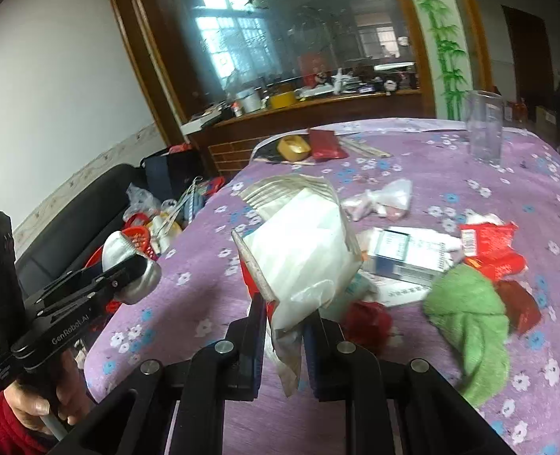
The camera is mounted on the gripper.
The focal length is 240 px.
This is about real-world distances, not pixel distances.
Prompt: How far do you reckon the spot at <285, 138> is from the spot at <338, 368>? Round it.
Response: 58 centimetres

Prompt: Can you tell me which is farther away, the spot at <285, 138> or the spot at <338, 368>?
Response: The spot at <285, 138>

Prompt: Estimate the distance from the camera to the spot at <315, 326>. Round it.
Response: 9 centimetres

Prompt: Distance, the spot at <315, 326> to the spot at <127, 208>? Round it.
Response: 131 centimetres

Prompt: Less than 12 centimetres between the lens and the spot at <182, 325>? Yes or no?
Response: No

